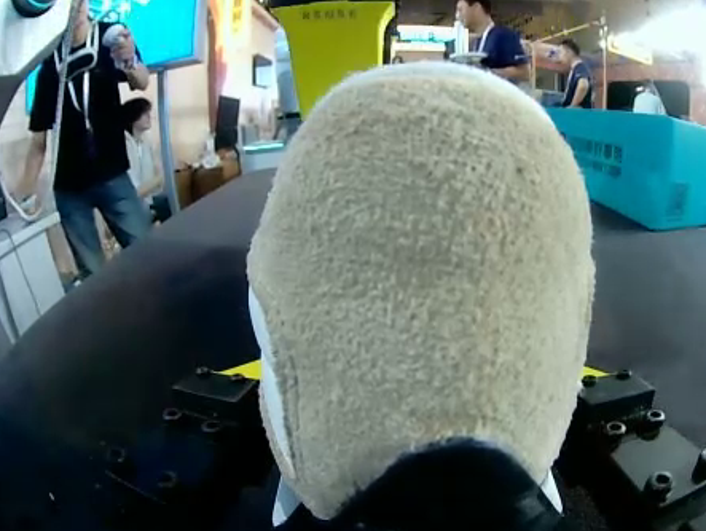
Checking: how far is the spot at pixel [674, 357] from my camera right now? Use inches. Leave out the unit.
4.6

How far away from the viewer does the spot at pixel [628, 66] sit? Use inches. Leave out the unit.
135.3

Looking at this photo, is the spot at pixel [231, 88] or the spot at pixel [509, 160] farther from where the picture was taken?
spot at pixel [231, 88]

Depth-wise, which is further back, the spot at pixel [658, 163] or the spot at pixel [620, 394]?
spot at pixel [658, 163]

